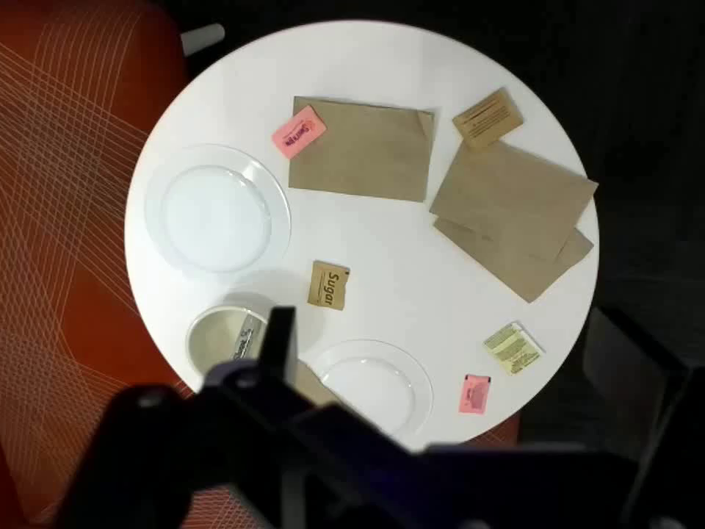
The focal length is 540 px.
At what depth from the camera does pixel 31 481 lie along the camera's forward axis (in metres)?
1.197

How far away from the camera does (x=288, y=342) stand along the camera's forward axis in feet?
0.438

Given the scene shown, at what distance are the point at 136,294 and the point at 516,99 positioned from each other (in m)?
0.539

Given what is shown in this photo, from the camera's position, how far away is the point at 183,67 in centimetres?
98.7

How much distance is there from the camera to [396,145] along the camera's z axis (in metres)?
0.627

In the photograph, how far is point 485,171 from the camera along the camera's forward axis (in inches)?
24.94

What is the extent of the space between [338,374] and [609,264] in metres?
1.008

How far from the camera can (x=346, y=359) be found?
0.745 metres

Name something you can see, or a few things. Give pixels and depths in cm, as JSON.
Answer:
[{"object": "bowl", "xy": [208, 339], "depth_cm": 72.5}]

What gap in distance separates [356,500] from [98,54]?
0.960 m

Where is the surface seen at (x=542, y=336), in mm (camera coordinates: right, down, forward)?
(251, 96, 721)

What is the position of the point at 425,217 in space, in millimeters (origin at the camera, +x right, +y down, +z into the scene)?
(89, -57, 661)

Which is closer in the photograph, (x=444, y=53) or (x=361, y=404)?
(x=444, y=53)

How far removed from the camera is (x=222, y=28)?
4.200ft

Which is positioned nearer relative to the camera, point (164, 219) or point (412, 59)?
point (412, 59)

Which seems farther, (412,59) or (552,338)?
(552,338)

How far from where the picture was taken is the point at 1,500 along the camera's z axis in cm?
114.6

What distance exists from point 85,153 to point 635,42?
119.7 cm
